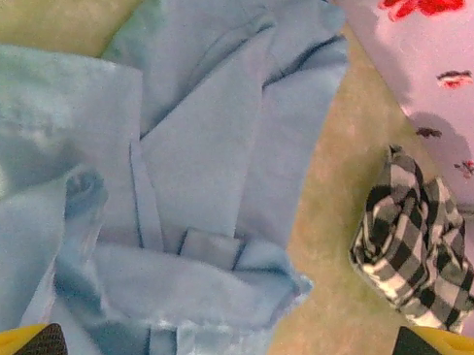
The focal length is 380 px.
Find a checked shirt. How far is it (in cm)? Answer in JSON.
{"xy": [413, 250], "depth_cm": 52.6}
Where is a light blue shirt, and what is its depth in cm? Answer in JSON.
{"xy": [205, 144], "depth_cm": 33.3}
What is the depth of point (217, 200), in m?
0.35
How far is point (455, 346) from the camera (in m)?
0.08
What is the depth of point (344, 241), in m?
0.56
